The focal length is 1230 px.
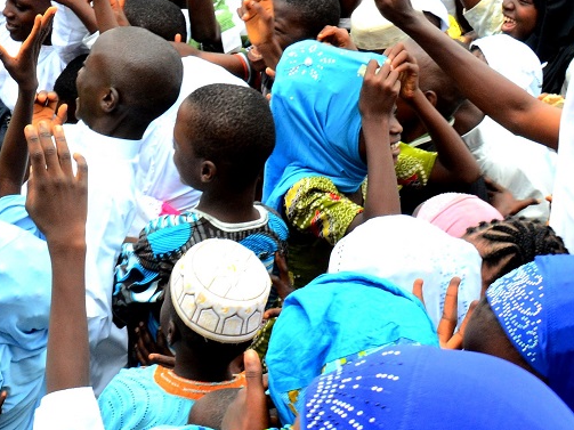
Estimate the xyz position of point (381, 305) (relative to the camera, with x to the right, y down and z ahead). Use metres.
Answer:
(0.19, 0.18, 2.52)

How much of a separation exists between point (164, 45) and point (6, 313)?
3.44ft

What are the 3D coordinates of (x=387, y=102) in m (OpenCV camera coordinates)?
(0.28, -0.32, 3.44)

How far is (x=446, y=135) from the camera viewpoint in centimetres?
377

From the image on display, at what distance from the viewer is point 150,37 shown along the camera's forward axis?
352 cm

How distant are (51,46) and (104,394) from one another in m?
2.39

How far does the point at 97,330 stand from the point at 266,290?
702 millimetres

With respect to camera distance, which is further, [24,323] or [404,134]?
[404,134]

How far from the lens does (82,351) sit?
2.46 metres

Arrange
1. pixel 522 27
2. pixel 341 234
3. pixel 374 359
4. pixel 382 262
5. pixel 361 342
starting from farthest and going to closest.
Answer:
pixel 522 27 → pixel 341 234 → pixel 382 262 → pixel 361 342 → pixel 374 359

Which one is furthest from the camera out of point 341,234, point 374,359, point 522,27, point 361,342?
point 522,27

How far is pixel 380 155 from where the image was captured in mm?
3460

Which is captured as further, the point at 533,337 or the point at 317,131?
the point at 317,131

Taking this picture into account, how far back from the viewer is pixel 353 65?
12.4ft

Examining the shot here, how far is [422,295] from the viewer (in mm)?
2868

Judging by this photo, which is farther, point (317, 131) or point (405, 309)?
point (317, 131)

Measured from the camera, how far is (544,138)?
3.44 meters

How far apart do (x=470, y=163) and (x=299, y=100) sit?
1.88ft

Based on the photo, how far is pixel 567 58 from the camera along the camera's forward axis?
16.0 ft

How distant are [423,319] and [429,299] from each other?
0.33 meters

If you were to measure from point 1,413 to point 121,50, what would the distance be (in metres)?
1.07

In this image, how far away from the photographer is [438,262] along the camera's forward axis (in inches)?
114

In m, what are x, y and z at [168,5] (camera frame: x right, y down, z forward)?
(-0.45, -0.80, 4.65)
